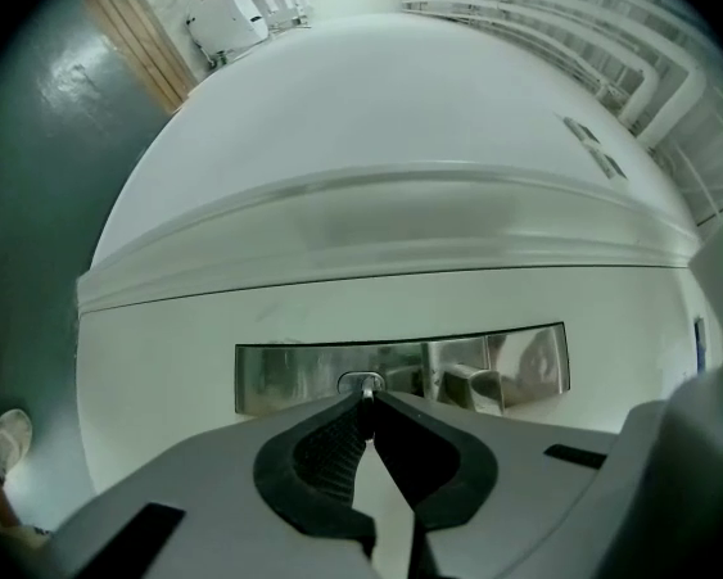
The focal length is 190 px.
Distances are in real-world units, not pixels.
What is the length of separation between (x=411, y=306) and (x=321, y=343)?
0.269 ft

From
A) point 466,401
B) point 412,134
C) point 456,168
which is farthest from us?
point 412,134

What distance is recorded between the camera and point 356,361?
14.6 centimetres

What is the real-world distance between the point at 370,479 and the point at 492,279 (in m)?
0.21

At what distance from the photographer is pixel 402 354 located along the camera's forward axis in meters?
0.14

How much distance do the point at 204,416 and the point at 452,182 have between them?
35.6cm

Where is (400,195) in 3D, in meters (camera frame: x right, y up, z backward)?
(0.036, 0.089, -0.171)

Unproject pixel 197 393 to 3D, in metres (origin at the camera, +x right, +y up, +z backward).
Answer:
(-0.184, -0.113, -0.161)

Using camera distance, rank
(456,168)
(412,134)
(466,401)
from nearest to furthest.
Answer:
(466,401) < (456,168) < (412,134)

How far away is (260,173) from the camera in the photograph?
0.657 ft

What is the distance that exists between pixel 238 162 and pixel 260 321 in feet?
0.74

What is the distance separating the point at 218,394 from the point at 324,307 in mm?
147

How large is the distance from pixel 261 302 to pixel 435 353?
16.5cm

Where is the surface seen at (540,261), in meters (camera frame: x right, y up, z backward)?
(0.184, 0.032, -0.157)

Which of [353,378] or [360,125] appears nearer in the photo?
[353,378]

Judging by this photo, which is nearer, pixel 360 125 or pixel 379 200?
pixel 379 200

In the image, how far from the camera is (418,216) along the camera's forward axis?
0.17 meters

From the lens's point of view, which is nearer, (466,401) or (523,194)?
(466,401)

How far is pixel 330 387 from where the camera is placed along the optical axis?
144 millimetres

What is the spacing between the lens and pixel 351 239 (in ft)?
0.57

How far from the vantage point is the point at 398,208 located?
17.1 centimetres

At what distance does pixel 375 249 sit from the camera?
0.565 feet

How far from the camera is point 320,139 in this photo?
0.668ft
